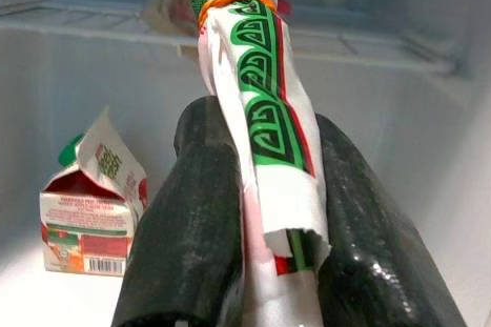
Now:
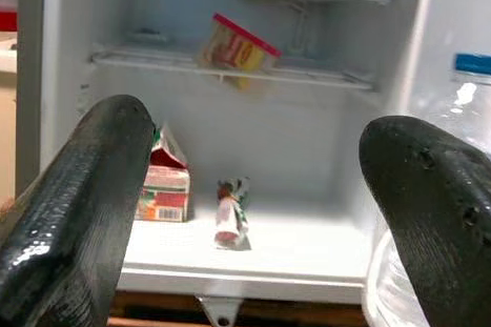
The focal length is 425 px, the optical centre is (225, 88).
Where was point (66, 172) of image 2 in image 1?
on the gripper
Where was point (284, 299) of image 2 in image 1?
out of view
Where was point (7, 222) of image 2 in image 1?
on the gripper
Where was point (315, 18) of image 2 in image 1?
out of view
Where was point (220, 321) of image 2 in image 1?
out of view
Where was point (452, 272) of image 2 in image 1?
on the gripper
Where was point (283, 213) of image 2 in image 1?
hidden
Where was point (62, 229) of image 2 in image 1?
on the gripper
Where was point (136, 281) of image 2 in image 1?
out of view
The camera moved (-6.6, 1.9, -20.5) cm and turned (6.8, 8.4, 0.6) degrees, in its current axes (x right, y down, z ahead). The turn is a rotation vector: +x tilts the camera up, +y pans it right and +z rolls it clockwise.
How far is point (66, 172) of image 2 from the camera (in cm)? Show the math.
Match in image 1: it moves with the camera, so can't triangulate
Depth by eye ≈ 6.6 cm
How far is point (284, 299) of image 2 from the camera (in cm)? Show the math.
Match in image 1: out of view, so can't triangulate
Depth by eye ≈ 41.5 cm
